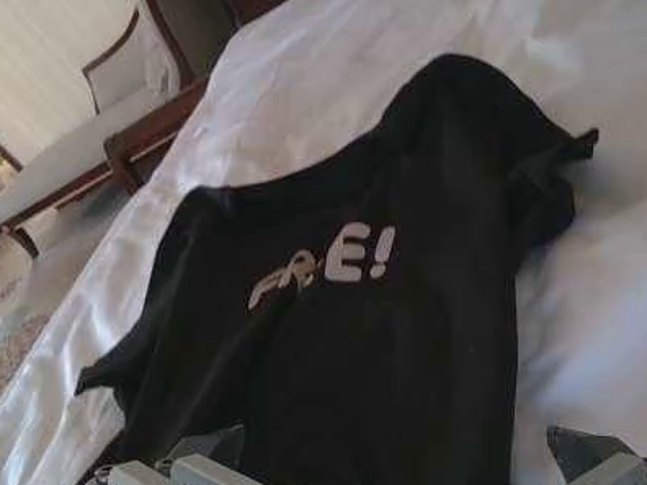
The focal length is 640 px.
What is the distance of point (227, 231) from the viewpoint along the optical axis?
0.67m

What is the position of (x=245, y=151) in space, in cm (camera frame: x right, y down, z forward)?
(-10.5, -12.5, 90.5)

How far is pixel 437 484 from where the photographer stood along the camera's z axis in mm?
311

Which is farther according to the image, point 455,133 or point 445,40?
point 445,40

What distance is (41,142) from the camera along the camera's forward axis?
4374mm

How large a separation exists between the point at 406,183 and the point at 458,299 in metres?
0.16

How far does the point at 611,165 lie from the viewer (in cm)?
45.3

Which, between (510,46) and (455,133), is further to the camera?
(510,46)

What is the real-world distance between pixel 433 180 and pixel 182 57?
276.6cm

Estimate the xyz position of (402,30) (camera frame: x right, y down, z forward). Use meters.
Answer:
(0.114, -0.301, 0.928)

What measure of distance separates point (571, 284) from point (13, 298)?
370.9 cm

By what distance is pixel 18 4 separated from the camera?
382.4cm

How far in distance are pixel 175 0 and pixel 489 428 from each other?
10.019 feet

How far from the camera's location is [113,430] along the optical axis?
54.5 centimetres

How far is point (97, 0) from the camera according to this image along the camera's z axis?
3739mm

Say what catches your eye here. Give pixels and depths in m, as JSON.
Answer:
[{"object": "T-shirt", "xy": [343, 289], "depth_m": 0.514}]

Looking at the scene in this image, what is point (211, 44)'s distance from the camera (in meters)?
3.30

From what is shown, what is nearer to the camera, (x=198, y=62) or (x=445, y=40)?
(x=445, y=40)
